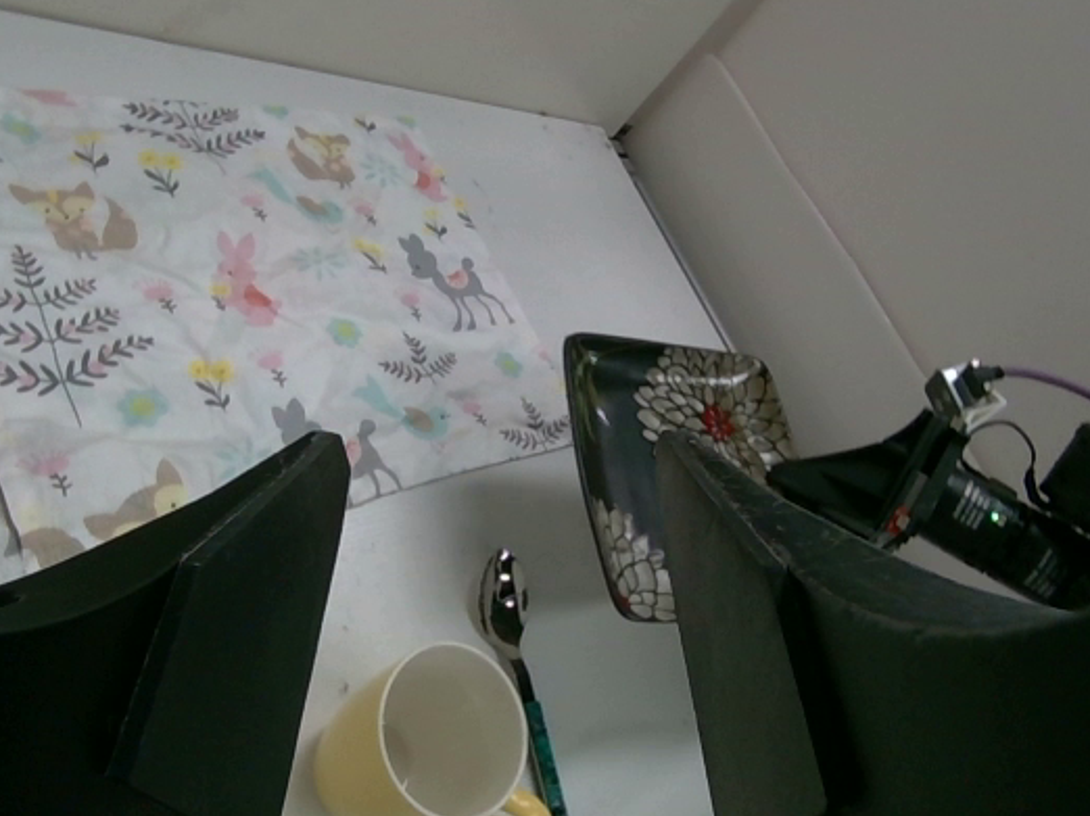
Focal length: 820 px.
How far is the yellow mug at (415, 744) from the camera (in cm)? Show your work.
Actual size ~ 10.5 cm
Edges: (320, 744), (527, 744)
Apparent size = 527 - 320 = 207 px
Distance from the camera = focal length * actual size / apparent size = 820 * 10.5 / 207 = 41.6 cm
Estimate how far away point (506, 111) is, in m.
0.896
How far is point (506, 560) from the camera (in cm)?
53.7
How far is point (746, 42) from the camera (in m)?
0.927
